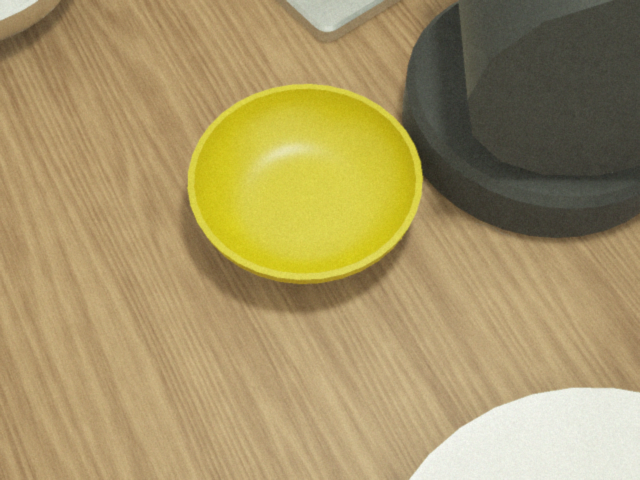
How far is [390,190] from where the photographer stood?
0.409 metres

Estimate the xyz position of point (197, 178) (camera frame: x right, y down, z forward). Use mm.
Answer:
(-58, -29, 396)

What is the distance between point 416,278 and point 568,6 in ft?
0.493

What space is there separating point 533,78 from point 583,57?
2.0 centimetres

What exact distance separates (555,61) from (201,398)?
0.204 m

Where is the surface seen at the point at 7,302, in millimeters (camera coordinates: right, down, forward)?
(-147, 29, 392)

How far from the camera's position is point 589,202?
1.247 ft

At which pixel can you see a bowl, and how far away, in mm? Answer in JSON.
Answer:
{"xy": [305, 183], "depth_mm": 420}

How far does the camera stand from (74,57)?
0.466m

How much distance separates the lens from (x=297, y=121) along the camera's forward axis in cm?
42.7

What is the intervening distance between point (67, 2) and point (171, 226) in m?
0.169

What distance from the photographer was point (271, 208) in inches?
16.24

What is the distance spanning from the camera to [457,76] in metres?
0.414

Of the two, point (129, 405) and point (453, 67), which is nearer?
point (129, 405)

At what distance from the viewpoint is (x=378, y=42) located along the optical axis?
0.472 meters

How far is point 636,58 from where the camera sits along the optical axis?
0.312 m

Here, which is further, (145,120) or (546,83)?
(145,120)

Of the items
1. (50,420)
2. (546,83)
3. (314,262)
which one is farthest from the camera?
(314,262)
